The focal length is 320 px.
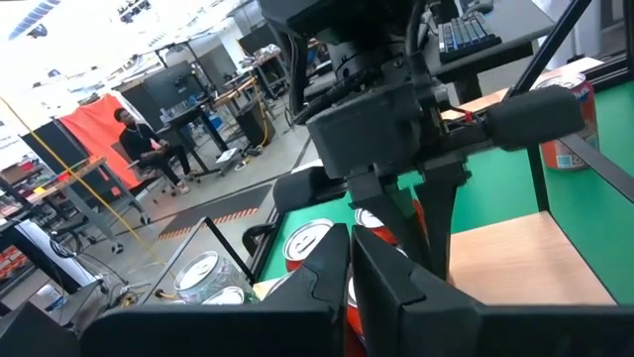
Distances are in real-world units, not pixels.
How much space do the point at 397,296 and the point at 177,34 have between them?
558.9 centimetres

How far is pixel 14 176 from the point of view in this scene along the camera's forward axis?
4.104m

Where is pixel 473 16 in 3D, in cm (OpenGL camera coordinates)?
(54.3, 58.5, -112.7)

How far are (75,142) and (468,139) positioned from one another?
17.668 ft

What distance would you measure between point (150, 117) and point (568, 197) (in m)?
4.483

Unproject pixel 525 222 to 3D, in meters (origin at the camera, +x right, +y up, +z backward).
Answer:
(0.230, -0.046, -0.356)

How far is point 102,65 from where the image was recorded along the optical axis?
453.1cm

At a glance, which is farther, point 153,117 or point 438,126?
point 153,117

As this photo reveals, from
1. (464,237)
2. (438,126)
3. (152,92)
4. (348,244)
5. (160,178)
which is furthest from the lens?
(160,178)

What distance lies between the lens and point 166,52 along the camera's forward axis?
471.1cm

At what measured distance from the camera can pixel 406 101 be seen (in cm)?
13.6

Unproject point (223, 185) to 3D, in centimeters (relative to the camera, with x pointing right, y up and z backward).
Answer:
(-118.6, -5.4, -394.7)

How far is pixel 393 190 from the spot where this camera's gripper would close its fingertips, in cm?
10.6

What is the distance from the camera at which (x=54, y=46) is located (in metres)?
4.245

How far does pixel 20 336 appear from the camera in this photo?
5.967ft

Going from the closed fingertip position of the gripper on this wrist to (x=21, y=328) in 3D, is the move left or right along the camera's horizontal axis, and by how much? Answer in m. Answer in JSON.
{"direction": "left", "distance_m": 1.743}

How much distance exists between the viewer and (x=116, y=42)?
4504mm

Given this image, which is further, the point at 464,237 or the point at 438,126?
the point at 464,237

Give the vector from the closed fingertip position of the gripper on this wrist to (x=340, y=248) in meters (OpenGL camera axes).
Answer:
(-0.005, 0.002, 0.026)

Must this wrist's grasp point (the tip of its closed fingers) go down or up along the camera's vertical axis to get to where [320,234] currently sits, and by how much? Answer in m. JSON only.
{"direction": "down", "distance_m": 0.030}

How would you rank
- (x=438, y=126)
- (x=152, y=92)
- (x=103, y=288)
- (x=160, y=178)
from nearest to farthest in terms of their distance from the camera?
(x=438, y=126), (x=103, y=288), (x=152, y=92), (x=160, y=178)

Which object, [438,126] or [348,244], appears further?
[438,126]

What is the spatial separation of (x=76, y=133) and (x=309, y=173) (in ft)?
17.639

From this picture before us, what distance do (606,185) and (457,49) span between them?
23.67 inches

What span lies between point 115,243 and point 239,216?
1974mm

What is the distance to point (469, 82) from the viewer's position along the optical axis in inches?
37.21

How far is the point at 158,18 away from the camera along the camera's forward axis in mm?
4599
